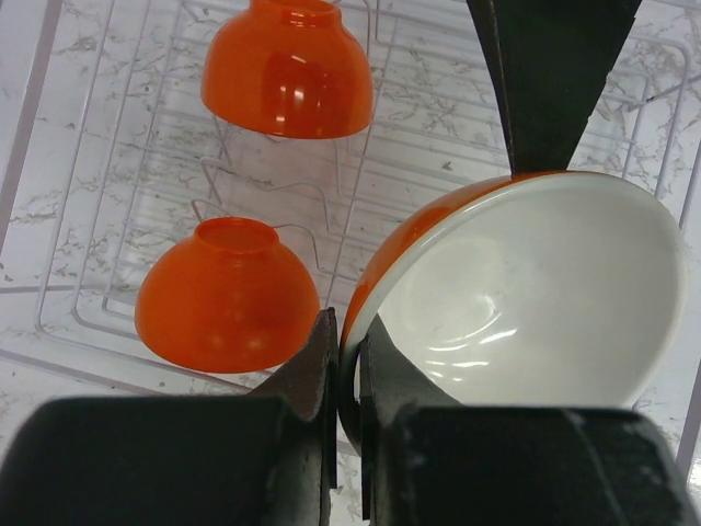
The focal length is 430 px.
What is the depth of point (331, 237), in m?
0.345
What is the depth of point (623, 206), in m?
0.119
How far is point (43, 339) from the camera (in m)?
0.360
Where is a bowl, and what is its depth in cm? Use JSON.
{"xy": [227, 304], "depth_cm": 22.9}
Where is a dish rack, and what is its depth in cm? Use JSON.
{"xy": [159, 167], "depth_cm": 35.4}
